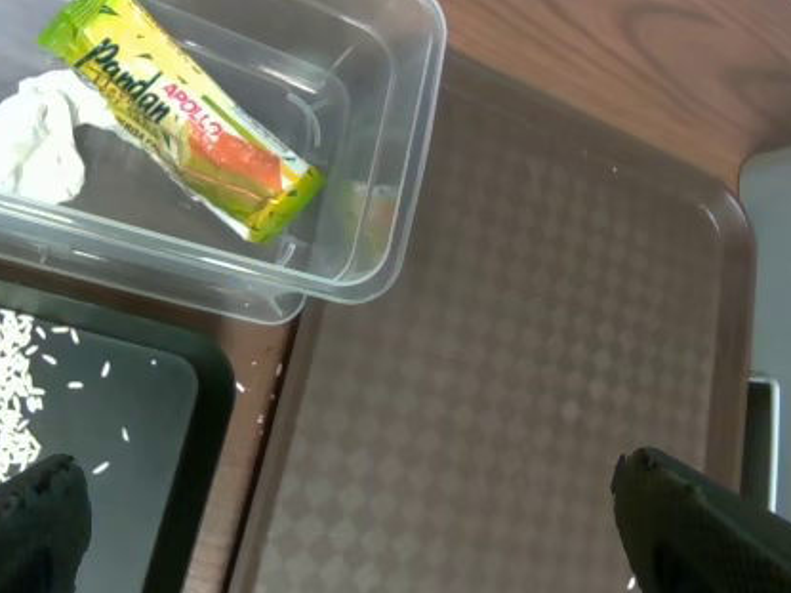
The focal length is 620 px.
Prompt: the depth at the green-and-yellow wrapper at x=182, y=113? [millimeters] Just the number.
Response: 288

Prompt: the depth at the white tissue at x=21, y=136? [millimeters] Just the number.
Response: 248

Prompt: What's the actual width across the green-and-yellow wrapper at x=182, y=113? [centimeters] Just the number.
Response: 4

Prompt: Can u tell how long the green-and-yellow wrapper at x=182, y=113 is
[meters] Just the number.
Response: 0.13

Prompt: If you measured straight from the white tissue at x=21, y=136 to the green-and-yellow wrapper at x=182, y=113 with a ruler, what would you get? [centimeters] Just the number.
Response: 7

